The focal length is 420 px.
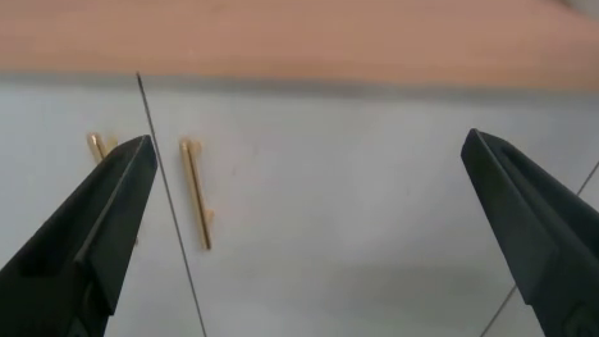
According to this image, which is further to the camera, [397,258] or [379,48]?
[397,258]

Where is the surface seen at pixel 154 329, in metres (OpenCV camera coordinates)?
(-0.241, 0.268, 0.678)

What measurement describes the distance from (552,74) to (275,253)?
0.333 metres

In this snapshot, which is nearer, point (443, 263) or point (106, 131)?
point (106, 131)

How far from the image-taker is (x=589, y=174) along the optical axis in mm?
400

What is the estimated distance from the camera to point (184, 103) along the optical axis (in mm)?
341

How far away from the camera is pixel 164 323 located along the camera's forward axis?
65.6 cm

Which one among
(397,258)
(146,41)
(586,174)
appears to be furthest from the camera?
(397,258)

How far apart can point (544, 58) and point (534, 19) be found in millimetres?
79

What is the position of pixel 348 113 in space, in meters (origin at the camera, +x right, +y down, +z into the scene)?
(0.041, -0.046, 0.347)

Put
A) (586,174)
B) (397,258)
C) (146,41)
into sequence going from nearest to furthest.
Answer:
1. (146,41)
2. (586,174)
3. (397,258)

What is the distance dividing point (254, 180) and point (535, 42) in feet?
0.883

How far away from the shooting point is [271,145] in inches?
14.75

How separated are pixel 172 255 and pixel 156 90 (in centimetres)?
25.2

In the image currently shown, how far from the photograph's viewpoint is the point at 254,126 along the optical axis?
1.177ft

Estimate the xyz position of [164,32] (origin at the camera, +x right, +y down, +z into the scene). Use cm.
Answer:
(-11.1, -11.2, 33.5)

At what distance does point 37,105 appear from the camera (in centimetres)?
34.3

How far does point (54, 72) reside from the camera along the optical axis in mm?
309

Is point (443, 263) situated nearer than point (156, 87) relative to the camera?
No

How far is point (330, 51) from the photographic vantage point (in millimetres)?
316

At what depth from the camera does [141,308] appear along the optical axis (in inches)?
24.43

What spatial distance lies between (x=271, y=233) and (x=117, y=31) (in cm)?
26.1

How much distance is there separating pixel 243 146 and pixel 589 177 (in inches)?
13.04
